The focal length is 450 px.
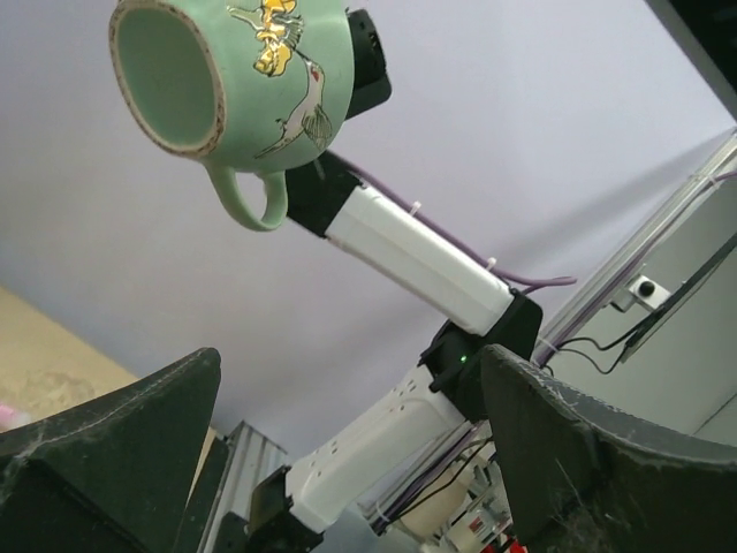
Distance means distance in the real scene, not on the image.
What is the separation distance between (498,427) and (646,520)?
68 mm

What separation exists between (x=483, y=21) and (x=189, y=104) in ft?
2.01

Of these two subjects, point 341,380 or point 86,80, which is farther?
point 341,380

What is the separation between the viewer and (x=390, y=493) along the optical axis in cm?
81.5

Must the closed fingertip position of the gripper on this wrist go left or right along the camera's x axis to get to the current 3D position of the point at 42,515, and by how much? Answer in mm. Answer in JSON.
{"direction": "left", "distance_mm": 43}

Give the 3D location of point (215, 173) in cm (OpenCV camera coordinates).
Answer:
(-6.2, -4.2, 17.5)

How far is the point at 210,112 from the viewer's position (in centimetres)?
14.9

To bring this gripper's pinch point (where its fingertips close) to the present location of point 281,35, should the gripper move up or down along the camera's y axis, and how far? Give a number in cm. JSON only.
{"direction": "up", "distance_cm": 10.8}

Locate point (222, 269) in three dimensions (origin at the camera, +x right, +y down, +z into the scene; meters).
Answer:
(-0.236, -0.018, 0.698)

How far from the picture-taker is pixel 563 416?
0.09 meters

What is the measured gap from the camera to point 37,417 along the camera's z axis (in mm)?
506

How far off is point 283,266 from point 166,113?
0.56m

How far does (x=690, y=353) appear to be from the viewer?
2.39m

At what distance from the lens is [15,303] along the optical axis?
24.48 inches

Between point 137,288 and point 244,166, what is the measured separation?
23.87 inches

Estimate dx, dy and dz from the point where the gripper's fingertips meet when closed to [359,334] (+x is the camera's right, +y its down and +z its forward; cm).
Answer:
(-1.6, 6.6, 60.5)

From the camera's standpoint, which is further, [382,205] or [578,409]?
[382,205]

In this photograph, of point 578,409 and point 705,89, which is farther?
point 705,89

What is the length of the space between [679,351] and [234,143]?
2821 millimetres

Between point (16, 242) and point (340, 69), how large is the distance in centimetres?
69.8

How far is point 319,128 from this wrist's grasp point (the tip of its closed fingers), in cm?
9.5

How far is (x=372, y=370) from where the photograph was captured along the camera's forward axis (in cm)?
77.5

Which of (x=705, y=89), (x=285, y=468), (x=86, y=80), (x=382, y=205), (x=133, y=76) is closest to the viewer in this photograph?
(x=133, y=76)

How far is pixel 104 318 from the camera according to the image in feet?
2.27

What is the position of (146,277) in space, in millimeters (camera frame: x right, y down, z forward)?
(-351, -5, 687)

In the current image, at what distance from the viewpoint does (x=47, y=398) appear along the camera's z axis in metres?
0.54

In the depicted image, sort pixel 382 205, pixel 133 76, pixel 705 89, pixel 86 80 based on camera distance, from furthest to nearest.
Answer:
pixel 705 89 → pixel 86 80 → pixel 382 205 → pixel 133 76
